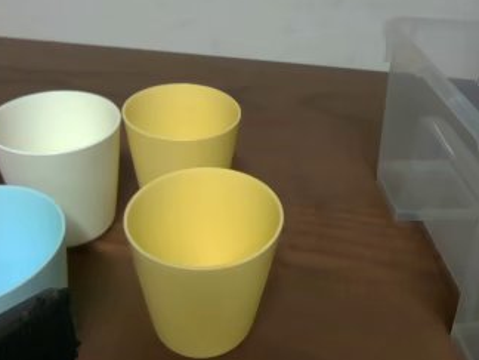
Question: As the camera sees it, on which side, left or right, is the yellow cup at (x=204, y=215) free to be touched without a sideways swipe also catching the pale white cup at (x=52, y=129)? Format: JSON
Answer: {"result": "right"}

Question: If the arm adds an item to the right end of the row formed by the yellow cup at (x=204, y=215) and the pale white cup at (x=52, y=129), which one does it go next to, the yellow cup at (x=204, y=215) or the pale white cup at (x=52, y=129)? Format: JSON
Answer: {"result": "the yellow cup"}

